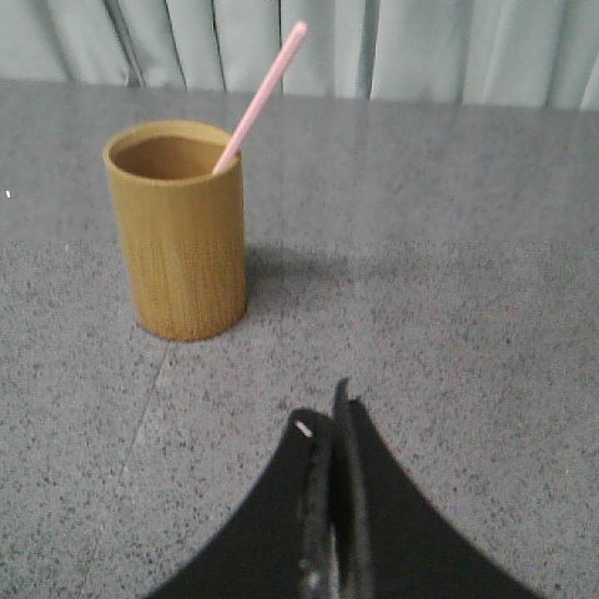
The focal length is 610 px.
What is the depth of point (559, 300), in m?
0.475
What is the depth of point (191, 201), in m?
0.355
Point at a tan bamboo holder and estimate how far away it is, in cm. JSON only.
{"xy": [179, 230], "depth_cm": 36.6}
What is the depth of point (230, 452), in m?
0.362
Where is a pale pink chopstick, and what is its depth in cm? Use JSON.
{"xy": [261, 95], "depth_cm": 33.9}
